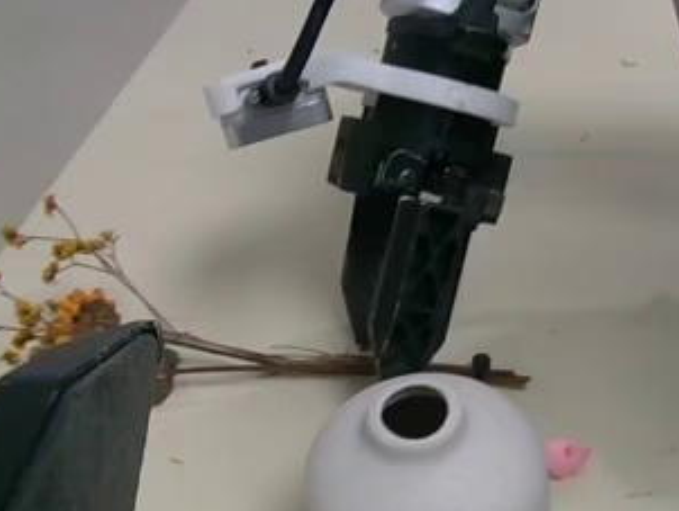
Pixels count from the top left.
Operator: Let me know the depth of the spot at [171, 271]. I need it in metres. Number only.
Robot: 0.450
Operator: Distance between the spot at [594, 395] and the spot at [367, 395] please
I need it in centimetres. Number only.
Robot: 14.0
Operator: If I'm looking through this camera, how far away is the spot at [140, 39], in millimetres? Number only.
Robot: 702
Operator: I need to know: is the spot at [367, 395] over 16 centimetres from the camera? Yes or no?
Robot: yes
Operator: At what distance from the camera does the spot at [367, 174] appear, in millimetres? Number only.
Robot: 328
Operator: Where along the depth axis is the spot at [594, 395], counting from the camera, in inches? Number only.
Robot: 13.6
